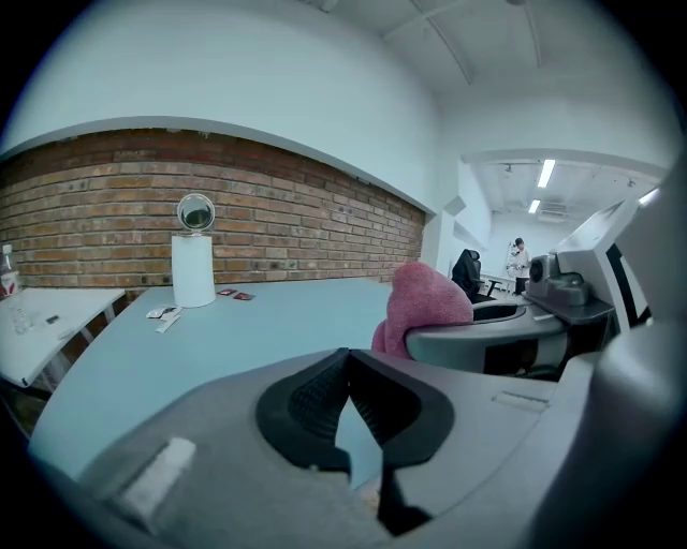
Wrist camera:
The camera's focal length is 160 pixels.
point column 359, row 219 to point column 231, row 146 depth separation: 0.54m.
farther from camera (point column 465, row 221 vs point column 393, row 167): Point column 465, row 221.
point column 346, row 187 distance to camera: 0.96m.
point column 383, row 144 depth (from camera): 0.92m.
point column 221, row 141 camera depth: 0.50m.
Euclidean distance point column 359, row 219 to point column 383, row 144: 0.56m.
